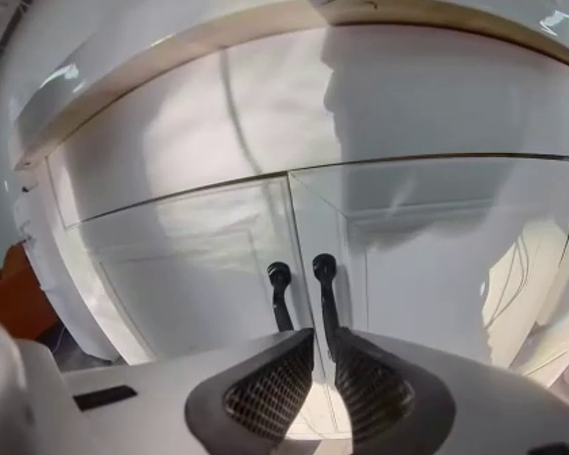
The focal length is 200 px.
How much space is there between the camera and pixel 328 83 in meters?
0.100

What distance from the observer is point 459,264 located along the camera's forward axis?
0.417 feet

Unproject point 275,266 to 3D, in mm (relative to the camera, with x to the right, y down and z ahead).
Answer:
(-7, 29, 154)

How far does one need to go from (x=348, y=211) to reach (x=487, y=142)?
10.7 cm

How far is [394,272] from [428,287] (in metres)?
0.038

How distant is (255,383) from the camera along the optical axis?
6.7 centimetres

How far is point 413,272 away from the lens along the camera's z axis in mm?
137

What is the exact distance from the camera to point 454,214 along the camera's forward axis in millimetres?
114

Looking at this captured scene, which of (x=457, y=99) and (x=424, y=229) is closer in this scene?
(x=457, y=99)

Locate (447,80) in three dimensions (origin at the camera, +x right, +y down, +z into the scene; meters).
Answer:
(0.092, -0.090, 0.081)

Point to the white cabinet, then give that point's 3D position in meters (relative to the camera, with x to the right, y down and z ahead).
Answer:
(450,244), at (0.124, 0.013, 0.123)

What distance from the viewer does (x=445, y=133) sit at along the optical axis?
0.307 ft

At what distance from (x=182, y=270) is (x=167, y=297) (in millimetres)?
48

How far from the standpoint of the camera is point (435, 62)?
79 mm

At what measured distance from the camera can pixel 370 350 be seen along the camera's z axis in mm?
77

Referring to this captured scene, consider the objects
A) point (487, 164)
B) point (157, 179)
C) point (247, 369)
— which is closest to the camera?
point (247, 369)

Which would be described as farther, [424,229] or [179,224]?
[179,224]

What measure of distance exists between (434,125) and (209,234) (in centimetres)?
16.9
